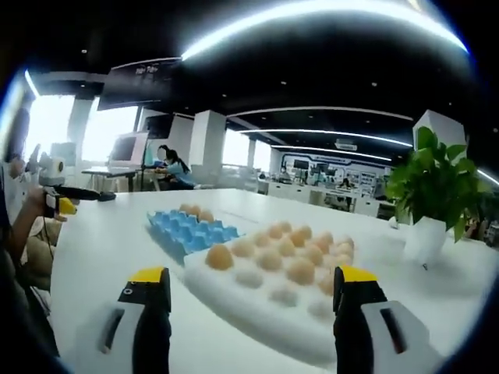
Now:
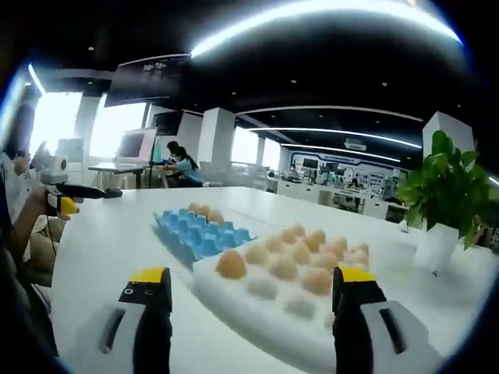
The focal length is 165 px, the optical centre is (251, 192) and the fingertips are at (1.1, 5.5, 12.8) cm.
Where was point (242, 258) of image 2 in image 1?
[229, 251]
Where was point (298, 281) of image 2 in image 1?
[282, 272]
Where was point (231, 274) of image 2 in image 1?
[219, 266]
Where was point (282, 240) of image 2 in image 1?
[269, 235]
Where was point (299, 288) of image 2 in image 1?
[284, 278]
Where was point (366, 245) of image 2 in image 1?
[351, 239]
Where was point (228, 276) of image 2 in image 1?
[216, 267]
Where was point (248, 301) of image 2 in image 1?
[237, 292]
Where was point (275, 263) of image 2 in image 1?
[261, 256]
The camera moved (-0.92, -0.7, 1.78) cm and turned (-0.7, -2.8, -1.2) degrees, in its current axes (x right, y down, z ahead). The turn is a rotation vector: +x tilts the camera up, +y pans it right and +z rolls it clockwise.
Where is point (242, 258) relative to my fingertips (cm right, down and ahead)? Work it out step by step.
In image 1: (229, 251)
Lens distortion: small
Without the rotation = (229, 251) rotated by (0.7, 2.8, 1.2) degrees = (236, 248)
Shift in y = 248 - 258 = -10 px
Pixels from centre = 248 - 192 = 56 px
Depth = (focal length * move down - pixels from centre * move ahead) / shift = (165 * (-0.7) - 56 * 1.78) / (-10) = (-115.5 - 99.68) / (-10) = -215.18 / (-10) = 21.5 cm
Right of the camera: about -1.3 cm
Down from the camera: about 9.1 cm
From the fingertips = (right, down, depth) - fingertips = (-1.3, 9.1, 21.5) - (1.1, 5.5, 12.8) = (-2.4, 3.6, 8.7) cm
Is that point where the fingertips would close? no
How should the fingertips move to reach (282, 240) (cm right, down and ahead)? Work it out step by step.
In image 1: (269, 235)
Lens distortion: small
Without the rotation = (269, 235) rotated by (0.7, 2.8, 1.2) degrees = (276, 234)
Shift in x = 276 - 282 = -6 px, too small to triangulate
Depth by eye: about 30.4 cm
Right of the camera: about 5.9 cm
Down from the camera: about 9.1 cm
From the fingertips = (right, down, depth) - fingertips = (5.9, 9.1, 30.4) - (1.1, 5.5, 12.8) = (4.8, 3.6, 17.6) cm
Is that point where the fingertips would close? no
